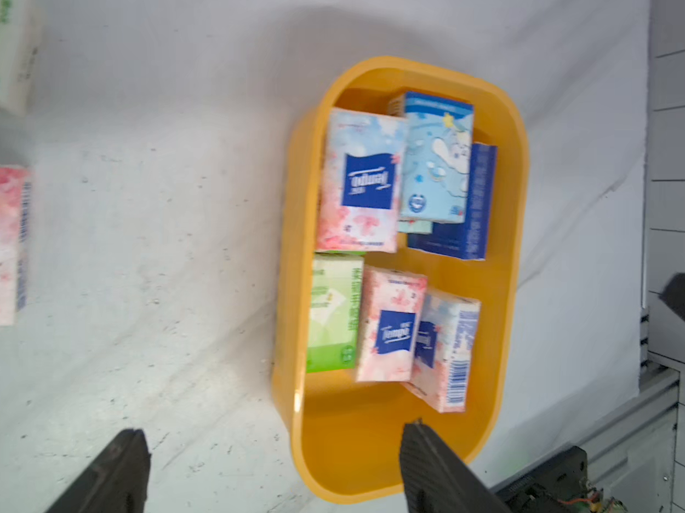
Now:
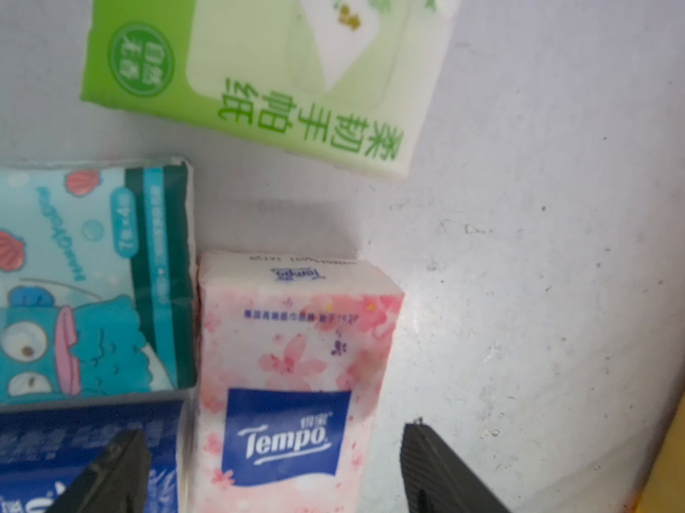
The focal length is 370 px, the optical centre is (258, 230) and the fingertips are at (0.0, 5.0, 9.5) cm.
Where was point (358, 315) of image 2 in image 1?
out of view
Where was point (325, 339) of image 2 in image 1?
out of view
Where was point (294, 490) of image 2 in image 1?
out of view
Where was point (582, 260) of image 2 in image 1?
[188, 183]
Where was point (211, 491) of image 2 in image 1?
out of view
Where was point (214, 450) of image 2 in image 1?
out of view
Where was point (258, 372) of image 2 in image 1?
out of view
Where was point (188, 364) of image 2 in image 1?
out of view
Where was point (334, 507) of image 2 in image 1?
out of view
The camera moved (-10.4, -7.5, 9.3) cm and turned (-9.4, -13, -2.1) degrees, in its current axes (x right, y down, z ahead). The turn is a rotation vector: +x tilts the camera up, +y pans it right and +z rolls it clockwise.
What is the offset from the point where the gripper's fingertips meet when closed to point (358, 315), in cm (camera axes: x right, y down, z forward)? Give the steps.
Same point in image 1: out of view, so can't triangulate
Depth ≈ 9.1 cm
Right of the camera = (x - centre x) · depth / focal length = (358 - 258) · 9.1 / 370 = 2.5 cm
Down from the camera = (y - centre y) · depth / focal length = (315 - 230) · 9.1 / 370 = 2.1 cm
From the fingertips = (right, down, depth) - fingertips = (2.5, 2.1, 9.1) - (0.0, 5.0, 9.5) = (2.5, -2.9, -0.4) cm
If I closed now, would that point be between the fingertips? no
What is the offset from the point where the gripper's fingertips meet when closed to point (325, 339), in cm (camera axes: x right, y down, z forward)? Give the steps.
Same point in image 1: out of view, so can't triangulate
Depth ≈ 9.2 cm
Right of the camera ≈ 1.7 cm
Down from the camera ≈ 2.5 cm
From the fingertips = (right, down, depth) - fingertips = (1.7, 2.5, 9.2) - (0.0, 5.0, 9.5) = (1.7, -2.5, -0.3) cm
If I closed now, would that point be between the fingertips? no
